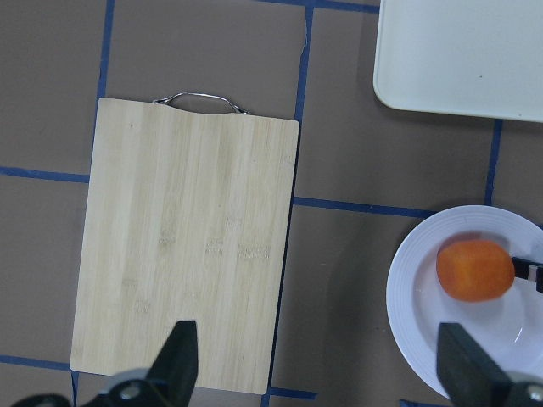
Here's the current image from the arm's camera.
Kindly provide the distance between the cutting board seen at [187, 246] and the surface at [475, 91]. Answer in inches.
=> 15.5 in
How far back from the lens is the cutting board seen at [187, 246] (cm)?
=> 47.3 cm
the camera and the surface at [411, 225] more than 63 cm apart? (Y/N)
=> N
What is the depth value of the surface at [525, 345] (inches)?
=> 18.4 in
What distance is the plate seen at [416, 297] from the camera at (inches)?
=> 18.3 in
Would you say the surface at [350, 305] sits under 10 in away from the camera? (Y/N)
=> N
